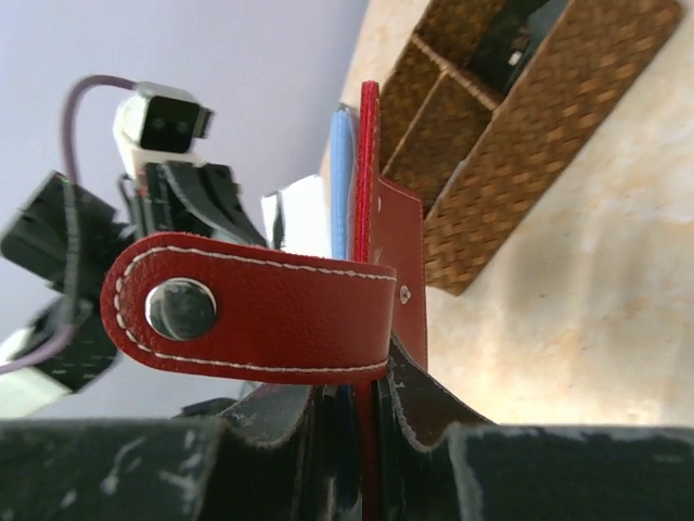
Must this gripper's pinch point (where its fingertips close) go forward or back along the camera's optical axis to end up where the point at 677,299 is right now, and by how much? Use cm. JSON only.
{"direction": "forward", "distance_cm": 9.8}

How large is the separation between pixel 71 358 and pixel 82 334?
2.5 cm

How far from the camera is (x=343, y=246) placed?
0.112 m

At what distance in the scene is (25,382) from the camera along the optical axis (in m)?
0.379

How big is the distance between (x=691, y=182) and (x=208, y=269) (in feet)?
0.948

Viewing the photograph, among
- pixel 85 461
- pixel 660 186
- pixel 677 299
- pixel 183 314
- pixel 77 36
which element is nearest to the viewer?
pixel 85 461

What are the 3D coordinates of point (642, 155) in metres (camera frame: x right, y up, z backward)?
(0.187, 0.066, -0.287)

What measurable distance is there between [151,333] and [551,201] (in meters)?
0.332

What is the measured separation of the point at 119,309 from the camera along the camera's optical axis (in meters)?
0.069

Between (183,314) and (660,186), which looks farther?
(660,186)

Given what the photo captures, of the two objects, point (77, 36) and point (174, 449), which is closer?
point (174, 449)

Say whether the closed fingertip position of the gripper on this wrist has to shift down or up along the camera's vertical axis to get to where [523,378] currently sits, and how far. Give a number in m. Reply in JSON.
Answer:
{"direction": "down", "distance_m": 0.061}

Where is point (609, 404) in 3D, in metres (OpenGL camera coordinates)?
(0.154, -0.084, -0.265)

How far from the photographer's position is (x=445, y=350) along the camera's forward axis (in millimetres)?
405

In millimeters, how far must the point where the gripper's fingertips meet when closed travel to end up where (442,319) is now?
283

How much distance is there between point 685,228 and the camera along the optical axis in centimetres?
25.3

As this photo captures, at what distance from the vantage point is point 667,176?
0.269 m

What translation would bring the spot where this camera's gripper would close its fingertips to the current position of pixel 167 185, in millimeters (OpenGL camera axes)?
(-121, 71, -165)

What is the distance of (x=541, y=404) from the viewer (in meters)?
0.306

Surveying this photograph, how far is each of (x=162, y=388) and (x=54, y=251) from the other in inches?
19.26

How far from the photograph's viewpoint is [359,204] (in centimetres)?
10.9

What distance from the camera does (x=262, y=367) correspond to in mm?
74

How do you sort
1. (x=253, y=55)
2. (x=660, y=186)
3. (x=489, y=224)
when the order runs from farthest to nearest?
(x=253, y=55)
(x=489, y=224)
(x=660, y=186)

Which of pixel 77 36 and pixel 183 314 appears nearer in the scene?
pixel 183 314

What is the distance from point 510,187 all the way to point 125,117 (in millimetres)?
276

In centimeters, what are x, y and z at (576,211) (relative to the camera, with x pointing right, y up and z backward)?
(16.1, 3.5, -32.0)
